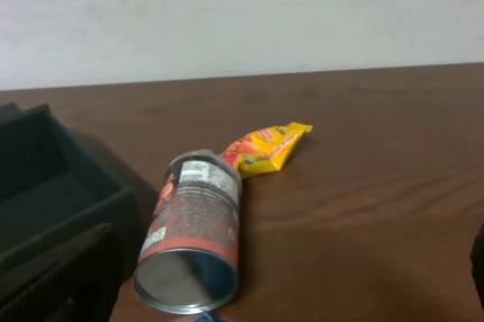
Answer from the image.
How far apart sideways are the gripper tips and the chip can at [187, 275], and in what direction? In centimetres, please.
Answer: left by 6.8 cm
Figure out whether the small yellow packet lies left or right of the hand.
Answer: left
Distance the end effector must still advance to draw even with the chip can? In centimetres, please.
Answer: 9.7 cm
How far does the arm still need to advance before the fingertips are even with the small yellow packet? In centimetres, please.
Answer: 25.2 cm
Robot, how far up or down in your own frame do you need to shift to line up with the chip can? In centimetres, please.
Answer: down by 11.7 cm
